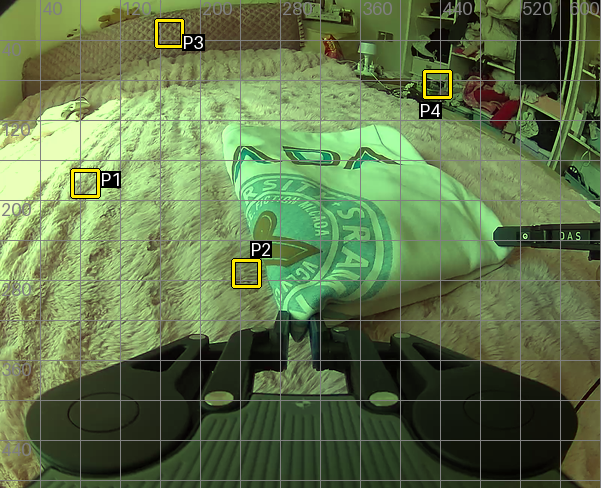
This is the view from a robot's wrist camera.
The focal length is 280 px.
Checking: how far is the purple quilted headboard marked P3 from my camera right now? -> around 50.2 in
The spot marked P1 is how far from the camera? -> around 13.3 in
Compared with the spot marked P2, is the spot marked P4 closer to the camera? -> nope
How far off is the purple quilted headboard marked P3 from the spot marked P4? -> around 90.6 in
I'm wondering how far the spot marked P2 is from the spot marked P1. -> around 13.6 in
